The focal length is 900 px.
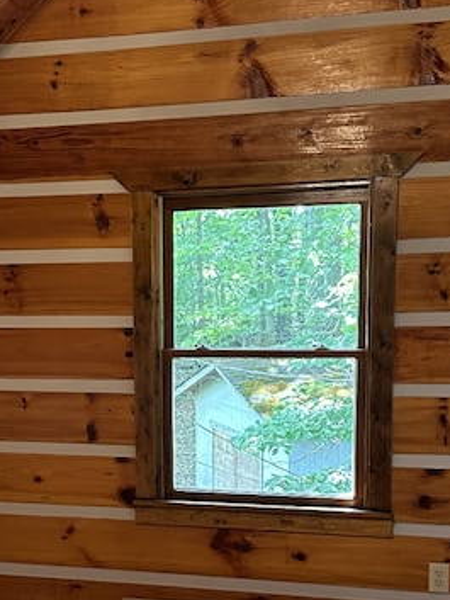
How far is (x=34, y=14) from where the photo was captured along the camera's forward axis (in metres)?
3.81

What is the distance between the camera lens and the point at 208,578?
3687 mm

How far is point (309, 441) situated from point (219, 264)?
803 mm

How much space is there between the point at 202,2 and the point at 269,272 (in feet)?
3.50

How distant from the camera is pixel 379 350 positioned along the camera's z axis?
3.54 metres

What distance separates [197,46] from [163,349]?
1189 millimetres

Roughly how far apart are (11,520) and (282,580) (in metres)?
1.23

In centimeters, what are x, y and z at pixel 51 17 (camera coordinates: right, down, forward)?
(-71, -113, 380)

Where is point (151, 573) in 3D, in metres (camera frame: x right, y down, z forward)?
(-0.31, 1.17, 3.74)

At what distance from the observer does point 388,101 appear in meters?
3.54

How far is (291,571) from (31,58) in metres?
2.36

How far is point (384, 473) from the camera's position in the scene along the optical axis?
11.6ft

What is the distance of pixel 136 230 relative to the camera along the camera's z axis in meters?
3.72

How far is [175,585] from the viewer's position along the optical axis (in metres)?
3.72

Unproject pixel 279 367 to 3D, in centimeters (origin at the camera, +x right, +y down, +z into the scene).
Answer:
(21, 28, 365)

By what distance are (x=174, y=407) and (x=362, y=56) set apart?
5.03 ft

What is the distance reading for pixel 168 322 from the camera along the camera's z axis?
3.76 m

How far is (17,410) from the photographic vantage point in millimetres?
3882
